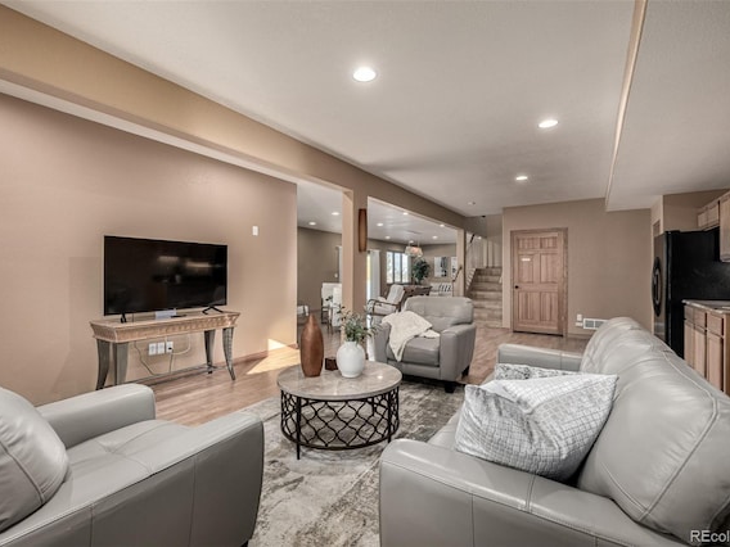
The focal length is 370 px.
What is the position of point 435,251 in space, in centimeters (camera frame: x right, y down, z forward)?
(300, -97, 1595)

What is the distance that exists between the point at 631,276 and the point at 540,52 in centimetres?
577

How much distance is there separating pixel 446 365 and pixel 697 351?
2497 mm

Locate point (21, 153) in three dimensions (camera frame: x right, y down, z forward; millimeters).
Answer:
(-2744, -960, 2943)

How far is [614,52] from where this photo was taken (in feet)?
7.28

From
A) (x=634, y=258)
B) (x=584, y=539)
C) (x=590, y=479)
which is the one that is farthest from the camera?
(x=634, y=258)

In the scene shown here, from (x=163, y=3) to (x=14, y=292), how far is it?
100 inches

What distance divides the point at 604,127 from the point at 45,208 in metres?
4.89

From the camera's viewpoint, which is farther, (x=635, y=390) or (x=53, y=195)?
(x=53, y=195)

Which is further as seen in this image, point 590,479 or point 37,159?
point 37,159

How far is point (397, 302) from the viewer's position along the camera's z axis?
314 inches

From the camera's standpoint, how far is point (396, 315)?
3.89 meters

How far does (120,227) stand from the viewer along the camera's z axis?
3.58 meters

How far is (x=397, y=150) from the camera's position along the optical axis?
4.04 metres

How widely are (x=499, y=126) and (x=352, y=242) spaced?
2057mm

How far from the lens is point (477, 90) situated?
270 centimetres

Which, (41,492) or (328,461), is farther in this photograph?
(328,461)

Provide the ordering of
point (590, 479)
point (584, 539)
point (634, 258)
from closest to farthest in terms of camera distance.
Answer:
point (584, 539) → point (590, 479) → point (634, 258)

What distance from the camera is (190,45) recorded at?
219 cm

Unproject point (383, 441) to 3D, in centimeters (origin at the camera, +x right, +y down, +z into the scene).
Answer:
(12, 112, 247)

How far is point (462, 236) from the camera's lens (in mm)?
8845

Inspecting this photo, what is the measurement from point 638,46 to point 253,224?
4270mm

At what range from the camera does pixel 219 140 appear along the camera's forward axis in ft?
9.70
